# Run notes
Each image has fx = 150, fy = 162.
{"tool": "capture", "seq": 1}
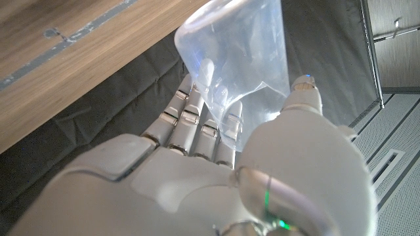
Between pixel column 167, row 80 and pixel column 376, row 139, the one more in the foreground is pixel column 167, row 80.
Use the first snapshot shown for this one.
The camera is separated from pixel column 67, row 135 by 42cm.
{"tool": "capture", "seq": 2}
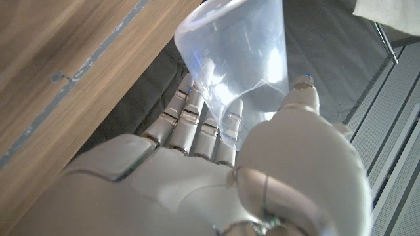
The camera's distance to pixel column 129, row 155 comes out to 7cm.
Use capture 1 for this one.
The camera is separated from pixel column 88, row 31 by 19cm.
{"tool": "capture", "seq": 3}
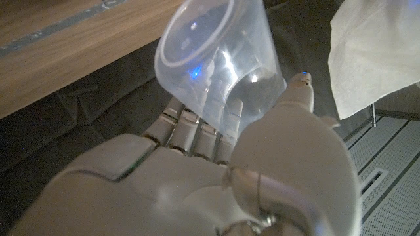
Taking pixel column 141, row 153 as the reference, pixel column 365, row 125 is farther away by 77cm.
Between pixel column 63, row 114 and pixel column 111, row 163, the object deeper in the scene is pixel column 63, row 114.
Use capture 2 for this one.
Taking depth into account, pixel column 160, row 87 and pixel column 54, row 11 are 35cm apart.
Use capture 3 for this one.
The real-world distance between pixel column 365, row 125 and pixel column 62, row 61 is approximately 128cm.
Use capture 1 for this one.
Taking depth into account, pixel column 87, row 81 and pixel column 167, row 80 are 20cm apart.
